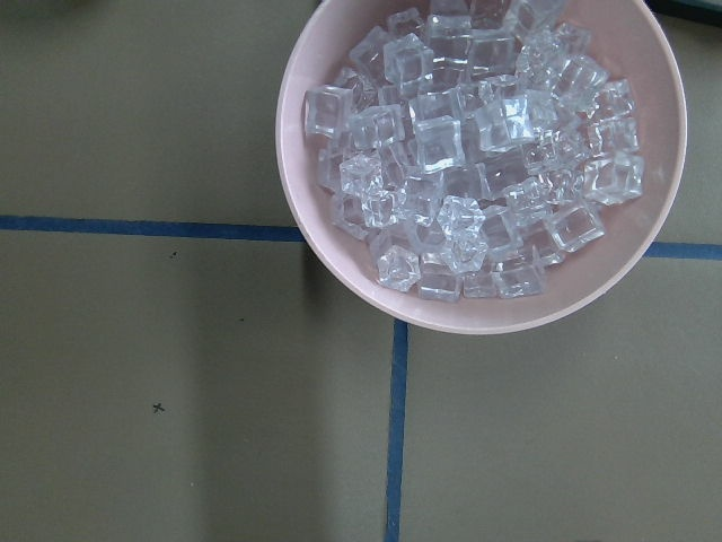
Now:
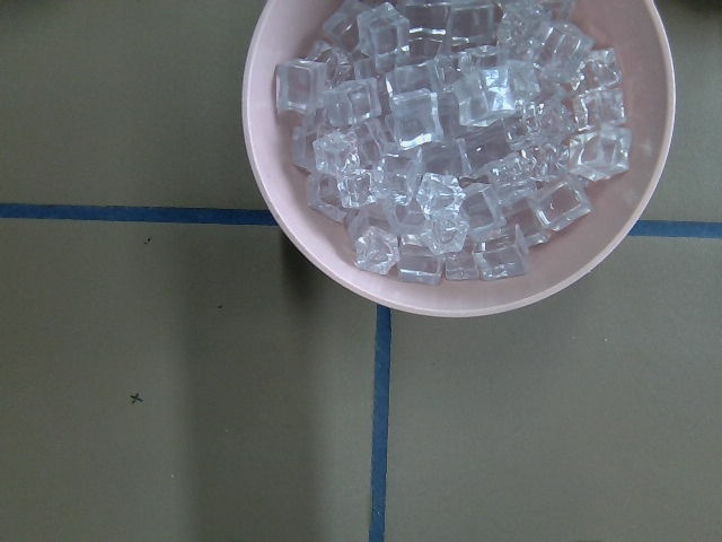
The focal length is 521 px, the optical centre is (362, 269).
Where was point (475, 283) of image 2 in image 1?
[492, 302]
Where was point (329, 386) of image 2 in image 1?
[347, 399]
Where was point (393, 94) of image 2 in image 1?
[416, 120]
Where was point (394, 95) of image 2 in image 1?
[418, 121]
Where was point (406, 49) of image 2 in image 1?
[429, 77]
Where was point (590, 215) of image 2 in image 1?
[604, 237]
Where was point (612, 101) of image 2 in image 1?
[625, 129]
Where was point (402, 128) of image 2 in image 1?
[426, 152]
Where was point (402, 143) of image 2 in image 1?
[425, 167]
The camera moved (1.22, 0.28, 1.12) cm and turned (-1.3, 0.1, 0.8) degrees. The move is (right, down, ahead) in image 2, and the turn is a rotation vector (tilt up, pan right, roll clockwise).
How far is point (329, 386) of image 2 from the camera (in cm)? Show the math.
Same point in image 1: (347, 399)
Lens distortion: small
Corrected for the turn = (347, 399) rotated by (1.3, -0.1, -0.8) degrees = (348, 387)
Disparity in x = 348 - 329 = 19 px
Pixels from centre = 348 - 362 = -14 px
Depth = (focal length * move right - pixels from centre * move ahead) / disparity = (521 * 1.22 - (-14) * 1.12) / 19 = (635.62 - (-15.68)) / 19 = 651.3 / 19 = 34.3 cm
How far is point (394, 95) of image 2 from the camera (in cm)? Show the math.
Same point in image 1: (418, 121)
Lens distortion: small
Corrected for the turn = (418, 121) rotated by (1.3, -0.1, -0.8) degrees = (415, 107)
Disparity in x = 415 - 394 = 21 px
Pixels from centre = 415 - 362 = 53 px
Depth = (focal length * move right - pixels from centre * move ahead) / disparity = (521 * 1.22 - 53 * 1.12) / 21 = (635.62 - 59.36) / 21 = 576.26 / 21 = 27.4 cm
